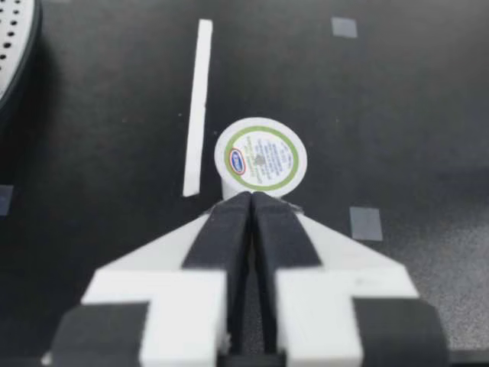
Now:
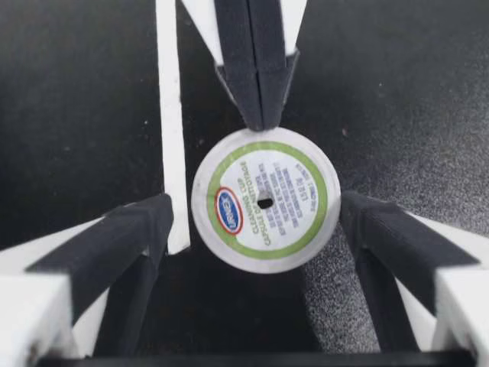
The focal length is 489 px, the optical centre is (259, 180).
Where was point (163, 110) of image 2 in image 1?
[193, 110]
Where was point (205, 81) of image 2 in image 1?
[223, 98]
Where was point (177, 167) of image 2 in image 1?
[197, 144]
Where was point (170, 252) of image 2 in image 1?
[184, 195]
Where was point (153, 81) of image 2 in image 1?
[189, 92]
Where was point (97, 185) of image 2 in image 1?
[141, 146]
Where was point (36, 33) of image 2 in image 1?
[115, 49]
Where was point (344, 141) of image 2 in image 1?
[307, 149]
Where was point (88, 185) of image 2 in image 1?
[135, 145]
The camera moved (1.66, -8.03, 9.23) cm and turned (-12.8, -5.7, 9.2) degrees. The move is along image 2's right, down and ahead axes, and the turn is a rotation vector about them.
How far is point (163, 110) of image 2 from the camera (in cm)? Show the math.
Same point in image 1: (193, 110)
Lens distortion: small
Corrected for the turn = (193, 110) rotated by (12.8, 5.7, -9.2) degrees = (220, 3)
Shift in y = 3 - 110 = -107 px
Pixels from centre = 3 - 180 = -177 px
Depth = (focal length * move down - pixels from centre * move ahead) / shift = (489 * (-8.03) - (-177) * 9.23) / (-107) = (-3926.67 - (-1633.71)) / (-107) = -2292.96 / (-107) = 21.4 cm
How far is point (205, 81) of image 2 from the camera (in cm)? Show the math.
Same point in image 1: (223, 98)
Lens distortion: small
Corrected for the turn = (223, 98) rotated by (12.8, 5.7, -9.2) degrees = (248, -16)
Shift in y = -16 - 81 = -97 px
Pixels from centre = -16 - 180 = -196 px
Depth = (focal length * move down - pixels from centre * move ahead) / shift = (489 * (-8.03) - (-196) * 9.23) / (-97) = (-3926.67 - (-1809.08)) / (-97) = -2117.59 / (-97) = 21.8 cm
